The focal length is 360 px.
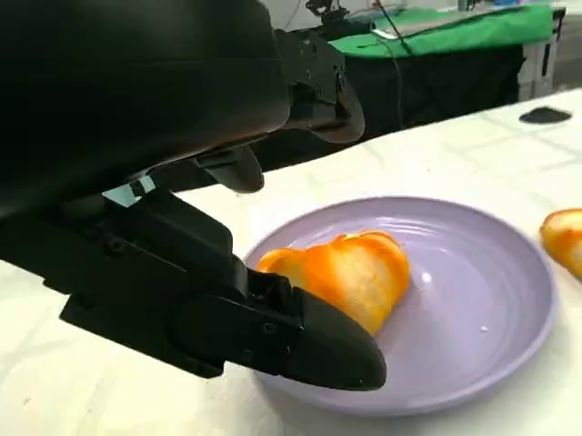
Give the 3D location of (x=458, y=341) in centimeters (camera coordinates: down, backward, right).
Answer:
(6.9, -20.0, 9.2)

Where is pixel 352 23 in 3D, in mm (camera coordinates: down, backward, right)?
(-631, -1138, 181)

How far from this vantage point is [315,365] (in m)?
0.105

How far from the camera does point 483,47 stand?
29.25 inches

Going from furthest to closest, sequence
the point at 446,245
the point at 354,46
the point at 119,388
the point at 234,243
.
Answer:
the point at 354,46
the point at 234,243
the point at 446,245
the point at 119,388

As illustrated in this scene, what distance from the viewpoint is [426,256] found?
0.267 m

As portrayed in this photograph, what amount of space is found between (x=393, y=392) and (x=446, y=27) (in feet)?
2.655

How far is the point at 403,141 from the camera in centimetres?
50.4

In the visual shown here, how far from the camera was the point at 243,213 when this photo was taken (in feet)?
1.357

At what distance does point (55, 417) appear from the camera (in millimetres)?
219

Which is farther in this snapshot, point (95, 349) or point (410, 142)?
point (410, 142)

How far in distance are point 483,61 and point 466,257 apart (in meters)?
0.691

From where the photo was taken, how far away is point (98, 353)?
26.0 cm

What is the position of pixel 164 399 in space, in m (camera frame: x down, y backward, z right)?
(0.109, -0.214, -0.079)

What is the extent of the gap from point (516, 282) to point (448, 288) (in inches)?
1.56

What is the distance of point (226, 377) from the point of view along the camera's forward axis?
21.8 centimetres

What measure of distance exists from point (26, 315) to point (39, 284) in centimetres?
5.5

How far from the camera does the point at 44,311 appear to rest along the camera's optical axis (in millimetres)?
324

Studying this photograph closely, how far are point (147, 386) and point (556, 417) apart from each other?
22.1cm

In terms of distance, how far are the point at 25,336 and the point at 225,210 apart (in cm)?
22.5

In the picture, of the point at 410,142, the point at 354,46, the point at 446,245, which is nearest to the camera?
the point at 446,245

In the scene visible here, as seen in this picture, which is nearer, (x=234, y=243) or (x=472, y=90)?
(x=234, y=243)
